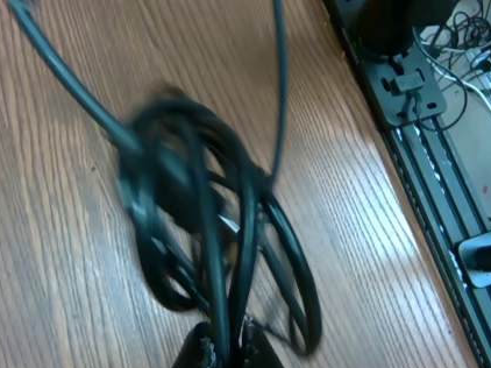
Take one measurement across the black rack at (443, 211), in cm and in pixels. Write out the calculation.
True size ~ 6.0 cm
Edge pixels: (418, 223), (476, 197)
Apparent size = sqrt((476 - 418)**2 + (223 - 197)**2) = 64 px
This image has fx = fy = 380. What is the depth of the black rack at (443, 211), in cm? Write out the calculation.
Distance from the camera = focal length * true size / apparent size = 380 * 6.0 / 64 = 35.6 cm
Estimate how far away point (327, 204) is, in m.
0.38
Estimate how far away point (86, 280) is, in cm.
35.3
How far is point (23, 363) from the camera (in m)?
0.34
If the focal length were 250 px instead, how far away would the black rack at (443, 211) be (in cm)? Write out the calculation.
Distance from the camera = focal length * true size / apparent size = 250 * 6.0 / 64 = 23.4 cm
